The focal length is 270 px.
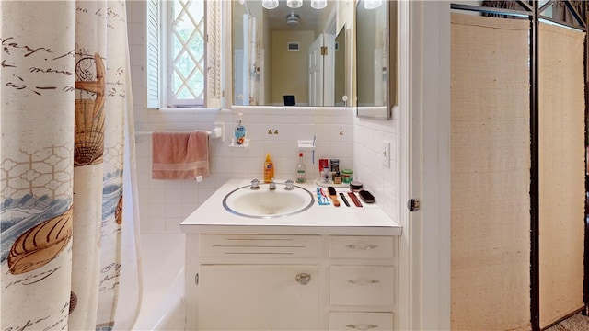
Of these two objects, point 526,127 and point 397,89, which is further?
point 526,127

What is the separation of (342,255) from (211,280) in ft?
1.60

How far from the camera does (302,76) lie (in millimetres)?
1727

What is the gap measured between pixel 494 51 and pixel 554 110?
1.65ft

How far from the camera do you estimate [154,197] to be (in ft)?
5.48

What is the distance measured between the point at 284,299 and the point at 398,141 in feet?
2.29

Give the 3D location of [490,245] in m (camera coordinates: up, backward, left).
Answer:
(-0.36, -1.24, -0.88)

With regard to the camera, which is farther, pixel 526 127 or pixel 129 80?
pixel 526 127

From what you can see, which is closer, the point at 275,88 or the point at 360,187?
the point at 360,187

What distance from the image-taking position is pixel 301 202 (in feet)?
4.48

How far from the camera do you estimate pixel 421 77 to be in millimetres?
855

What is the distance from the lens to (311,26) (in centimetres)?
173

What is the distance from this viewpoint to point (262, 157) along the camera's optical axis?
169 cm

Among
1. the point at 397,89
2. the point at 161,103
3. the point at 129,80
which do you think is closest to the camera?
the point at 129,80

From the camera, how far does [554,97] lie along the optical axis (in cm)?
136

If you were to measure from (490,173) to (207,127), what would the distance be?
149cm

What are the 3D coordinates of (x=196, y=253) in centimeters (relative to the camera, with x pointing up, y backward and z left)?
(-32, -99, 35)

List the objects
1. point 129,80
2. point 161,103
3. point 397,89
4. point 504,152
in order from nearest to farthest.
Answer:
1. point 129,80
2. point 397,89
3. point 504,152
4. point 161,103

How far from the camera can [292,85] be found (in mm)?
1719

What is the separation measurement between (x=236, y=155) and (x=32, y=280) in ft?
4.41

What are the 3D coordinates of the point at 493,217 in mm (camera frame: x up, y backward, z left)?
(-234, -1232, -895)

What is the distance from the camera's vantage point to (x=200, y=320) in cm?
99

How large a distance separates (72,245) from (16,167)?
0.45 ft
